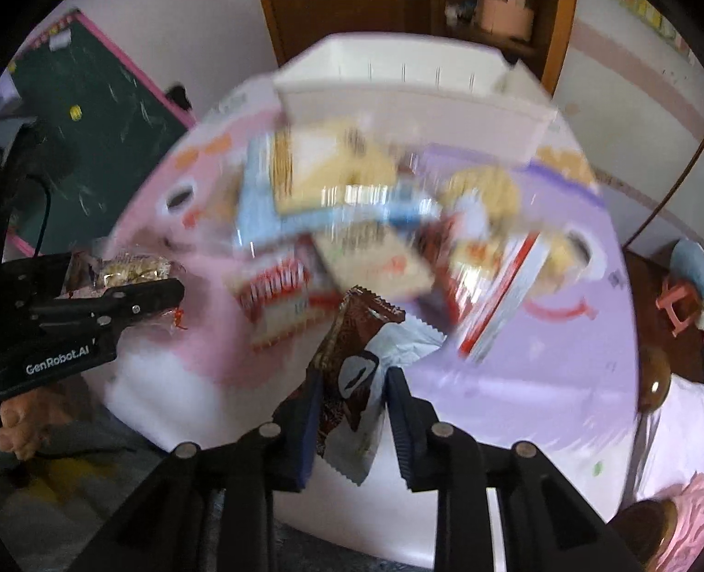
From the lens, point [176, 253] is about 260 mm away.
Relative to the camera, the brown chocolate snack packet at [354, 378] sits at a depth of 110 mm.
The brown chocolate snack packet at [354, 378] lies at a distance from point [519, 192] of about 268 mm.
Along the camera's viewing axis, point [344, 210] is 191 mm out.
Comparing point [369, 226] with point [134, 168], the nearer to the camera is point [369, 226].
